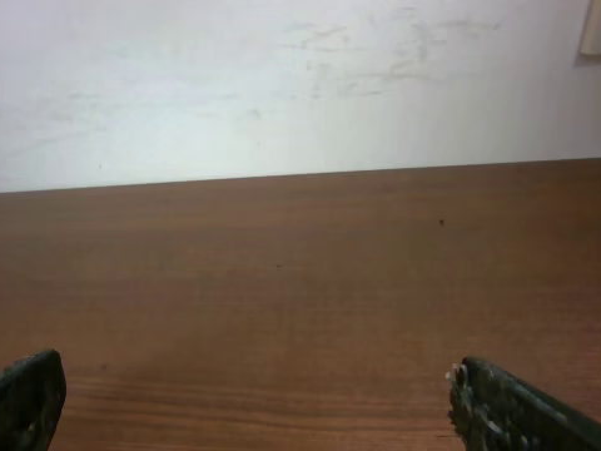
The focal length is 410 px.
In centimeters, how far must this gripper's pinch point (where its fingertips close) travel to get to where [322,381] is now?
22.2

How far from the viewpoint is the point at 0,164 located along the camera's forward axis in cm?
64.4

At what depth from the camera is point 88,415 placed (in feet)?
0.921

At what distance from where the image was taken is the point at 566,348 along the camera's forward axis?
1.048 feet

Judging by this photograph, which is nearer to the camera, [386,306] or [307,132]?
[386,306]

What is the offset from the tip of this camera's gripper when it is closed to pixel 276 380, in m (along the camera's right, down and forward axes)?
(-0.010, 0.081, 0.208)

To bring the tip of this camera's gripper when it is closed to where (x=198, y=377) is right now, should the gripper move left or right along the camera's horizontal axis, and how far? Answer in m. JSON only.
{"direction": "left", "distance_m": 0.070}

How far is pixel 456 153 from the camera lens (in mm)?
623

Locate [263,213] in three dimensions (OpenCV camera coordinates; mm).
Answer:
(-50, -16, 535)

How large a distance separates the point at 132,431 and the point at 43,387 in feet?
0.739

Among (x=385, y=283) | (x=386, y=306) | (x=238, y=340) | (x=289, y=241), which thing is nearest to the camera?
(x=238, y=340)

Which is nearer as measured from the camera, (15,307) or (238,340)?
(238,340)

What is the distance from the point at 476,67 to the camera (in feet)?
1.844

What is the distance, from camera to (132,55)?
0.557 metres

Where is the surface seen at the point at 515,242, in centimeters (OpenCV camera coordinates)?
(22.3, 1.8, 44.6)

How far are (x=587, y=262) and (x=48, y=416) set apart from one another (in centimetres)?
46.2

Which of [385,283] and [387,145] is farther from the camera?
[387,145]

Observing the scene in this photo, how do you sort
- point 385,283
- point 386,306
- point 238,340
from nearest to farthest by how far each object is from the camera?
point 238,340 < point 386,306 < point 385,283

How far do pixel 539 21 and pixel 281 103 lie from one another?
0.341 metres

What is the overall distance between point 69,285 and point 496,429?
444 mm

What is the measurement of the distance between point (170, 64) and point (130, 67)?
0.061 m

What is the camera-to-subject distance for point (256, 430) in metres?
0.268

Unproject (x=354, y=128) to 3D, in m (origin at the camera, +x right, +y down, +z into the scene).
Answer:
(0.078, -0.143, 0.606)

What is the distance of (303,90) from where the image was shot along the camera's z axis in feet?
1.902

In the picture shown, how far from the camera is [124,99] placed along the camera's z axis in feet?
1.931

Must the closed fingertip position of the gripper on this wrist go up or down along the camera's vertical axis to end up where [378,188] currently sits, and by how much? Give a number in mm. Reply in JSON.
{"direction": "up", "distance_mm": 86}

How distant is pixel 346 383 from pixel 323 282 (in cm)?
12.0
